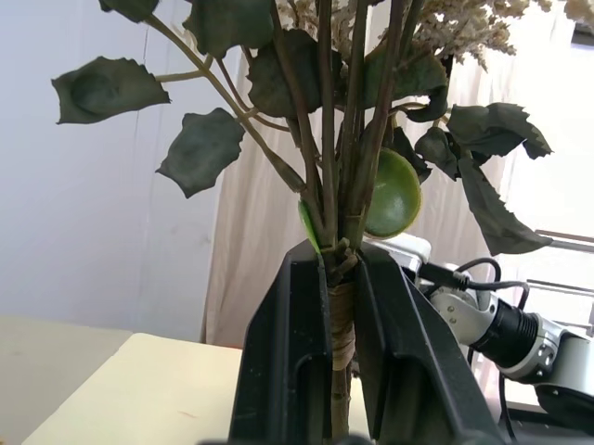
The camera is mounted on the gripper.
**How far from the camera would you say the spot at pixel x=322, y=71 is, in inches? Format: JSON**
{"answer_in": 3.5}

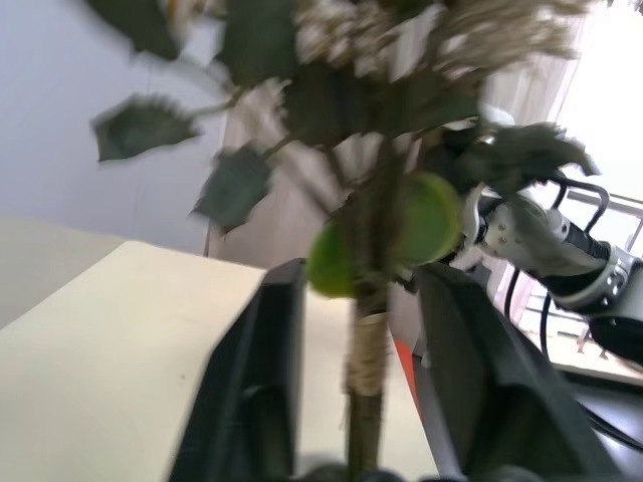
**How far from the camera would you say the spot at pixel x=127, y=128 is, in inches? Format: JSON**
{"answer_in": 3.6}

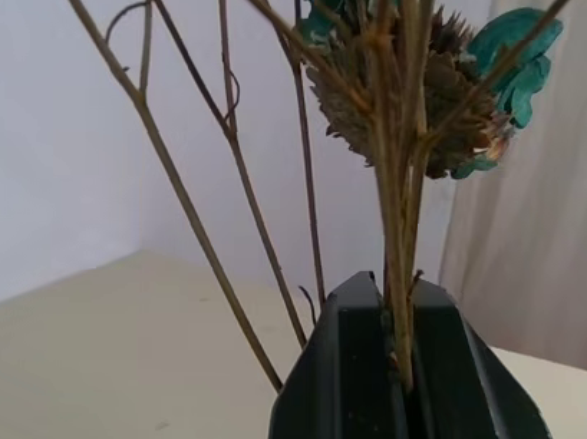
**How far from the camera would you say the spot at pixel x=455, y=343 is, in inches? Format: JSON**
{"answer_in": 2.7}

